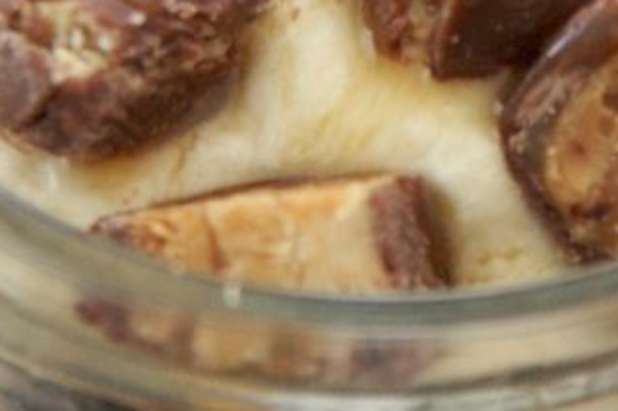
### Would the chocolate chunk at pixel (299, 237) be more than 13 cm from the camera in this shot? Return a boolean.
true

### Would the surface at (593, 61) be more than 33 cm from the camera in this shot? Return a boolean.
false

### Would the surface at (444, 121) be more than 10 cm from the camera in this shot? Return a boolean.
true

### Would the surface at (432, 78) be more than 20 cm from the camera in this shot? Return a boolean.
true

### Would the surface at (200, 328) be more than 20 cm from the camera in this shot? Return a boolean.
true

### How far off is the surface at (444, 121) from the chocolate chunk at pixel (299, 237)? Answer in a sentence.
A string stretched from the chocolate chunk at pixel (299, 237) to the surface at (444, 121) would measure 1.4 cm.

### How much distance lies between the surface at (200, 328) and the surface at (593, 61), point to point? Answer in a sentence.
The surface at (593, 61) lies at a distance from the surface at (200, 328) of about 2.9 cm.

